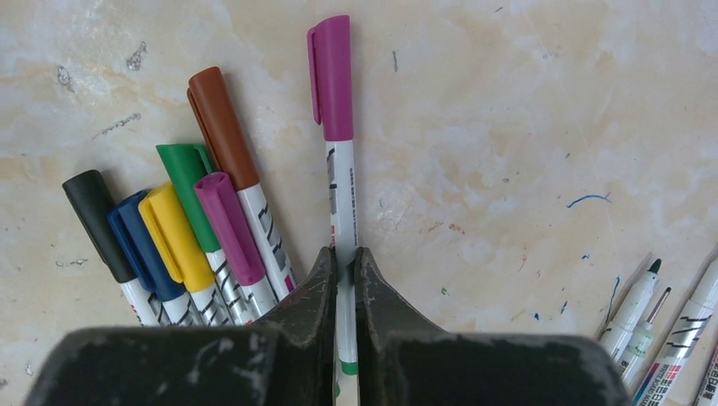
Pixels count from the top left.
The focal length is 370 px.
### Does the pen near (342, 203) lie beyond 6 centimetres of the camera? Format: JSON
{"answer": true}

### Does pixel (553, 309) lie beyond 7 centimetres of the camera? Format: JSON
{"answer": true}

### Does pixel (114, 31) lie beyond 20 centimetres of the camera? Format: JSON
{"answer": false}

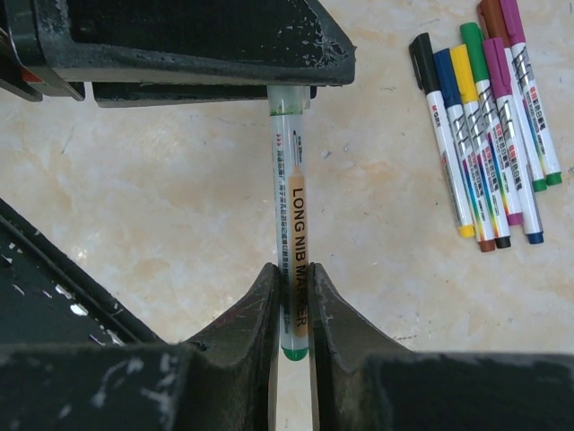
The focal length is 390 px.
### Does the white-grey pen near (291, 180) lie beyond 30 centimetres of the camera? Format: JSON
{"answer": false}

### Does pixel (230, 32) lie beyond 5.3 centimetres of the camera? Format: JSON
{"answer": true}

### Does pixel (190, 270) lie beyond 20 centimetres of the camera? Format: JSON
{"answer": true}

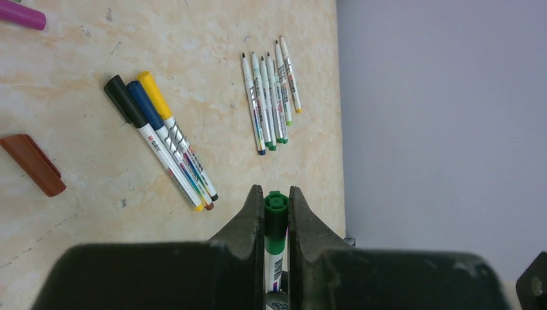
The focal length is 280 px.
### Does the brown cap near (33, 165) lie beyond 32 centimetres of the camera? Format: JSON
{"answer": false}

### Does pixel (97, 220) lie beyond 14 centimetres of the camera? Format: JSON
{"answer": true}

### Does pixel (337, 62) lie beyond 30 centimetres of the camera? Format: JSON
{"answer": true}

